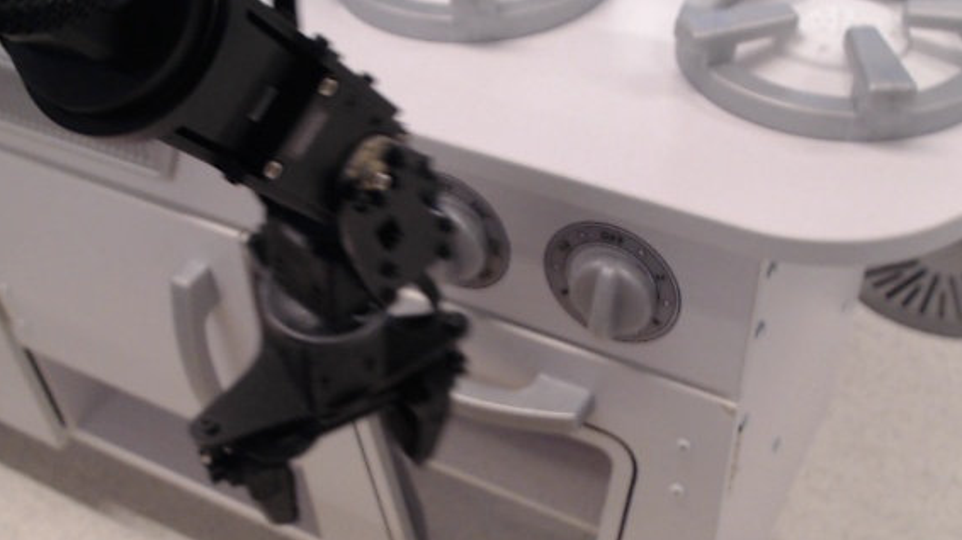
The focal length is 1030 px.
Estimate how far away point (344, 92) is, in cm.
23.8
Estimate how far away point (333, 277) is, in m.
0.290
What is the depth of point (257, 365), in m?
0.355
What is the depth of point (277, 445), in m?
0.358
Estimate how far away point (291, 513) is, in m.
0.385
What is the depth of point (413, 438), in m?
0.400
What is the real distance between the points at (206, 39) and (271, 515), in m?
0.225
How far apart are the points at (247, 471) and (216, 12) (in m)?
0.193
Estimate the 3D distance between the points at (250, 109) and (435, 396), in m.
0.165
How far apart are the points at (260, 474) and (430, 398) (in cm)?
6.6
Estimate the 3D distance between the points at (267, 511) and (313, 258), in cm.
12.4
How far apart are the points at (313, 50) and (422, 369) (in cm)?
16.4
